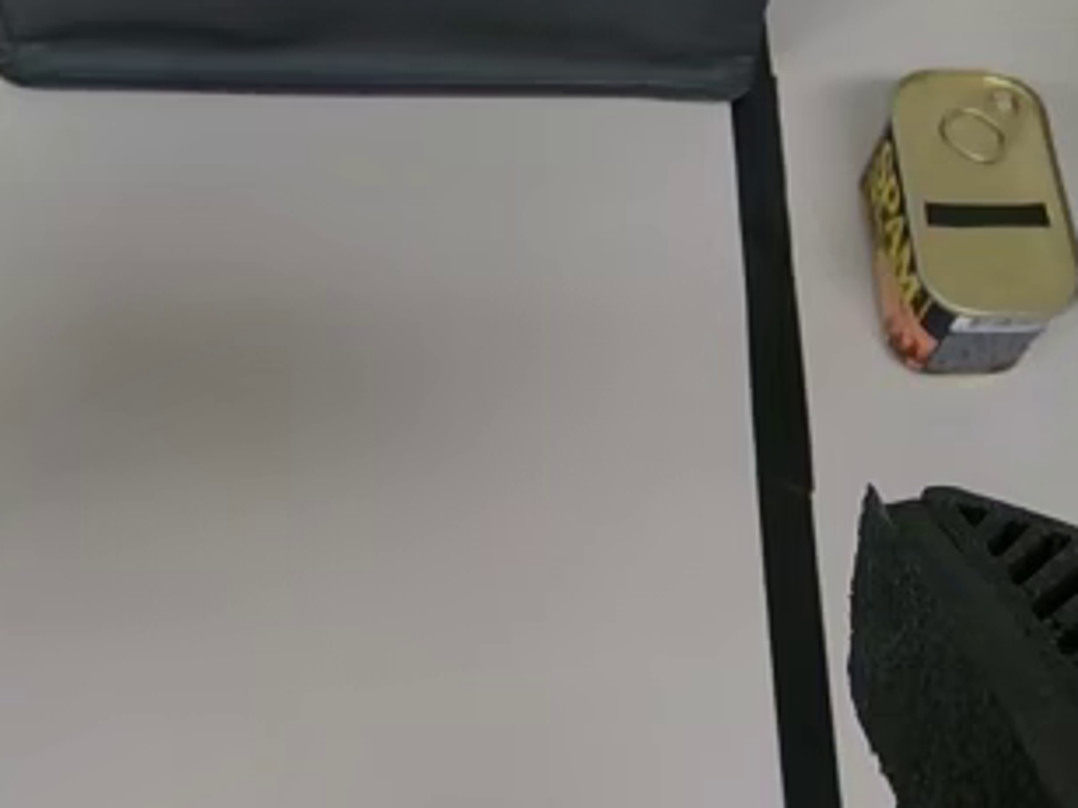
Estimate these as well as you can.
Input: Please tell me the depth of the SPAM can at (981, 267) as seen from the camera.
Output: 17.9 in.
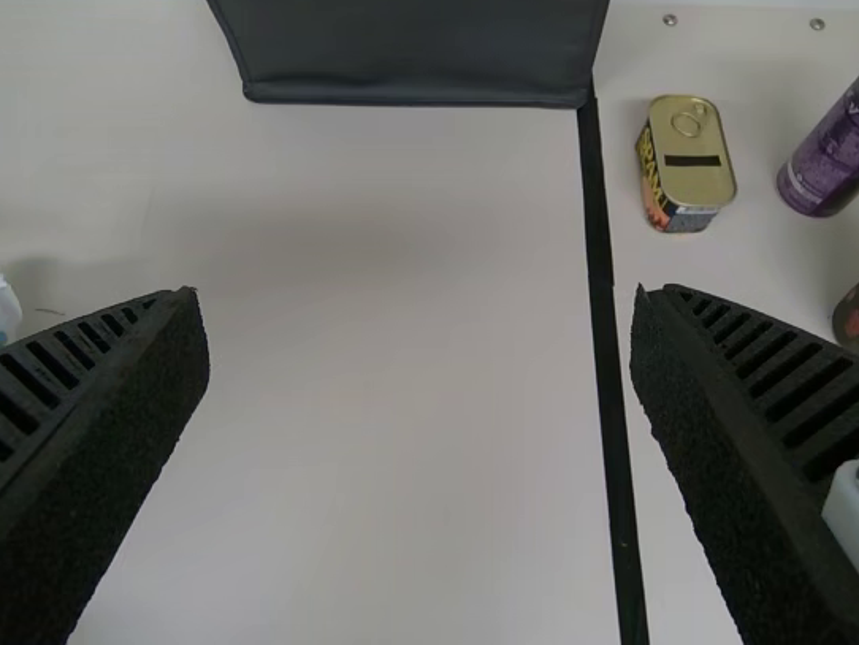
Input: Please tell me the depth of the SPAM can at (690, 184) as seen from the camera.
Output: 17.9 in.
